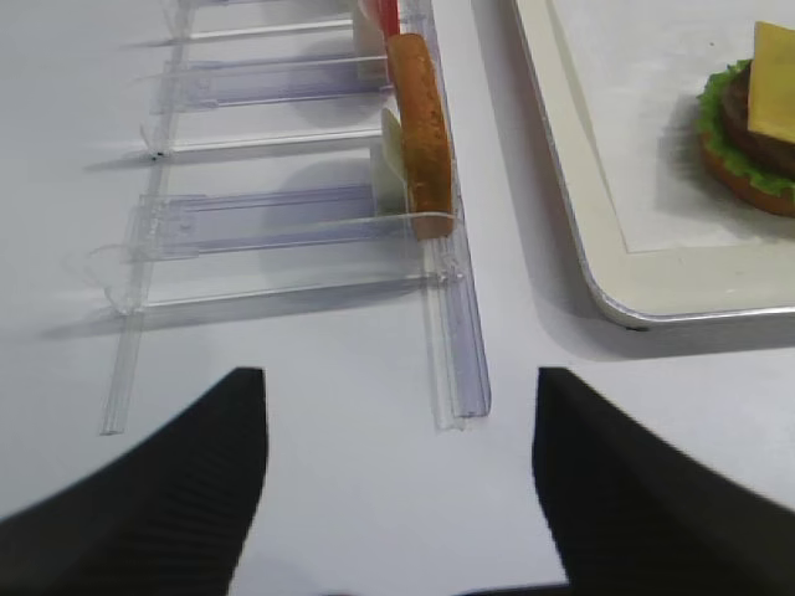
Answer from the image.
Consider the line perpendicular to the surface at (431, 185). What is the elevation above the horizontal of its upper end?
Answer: 16°.
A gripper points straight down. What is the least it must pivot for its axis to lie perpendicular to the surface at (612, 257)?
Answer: 33°.
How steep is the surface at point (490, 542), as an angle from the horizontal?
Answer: 0°.
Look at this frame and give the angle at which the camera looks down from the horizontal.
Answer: 61°.
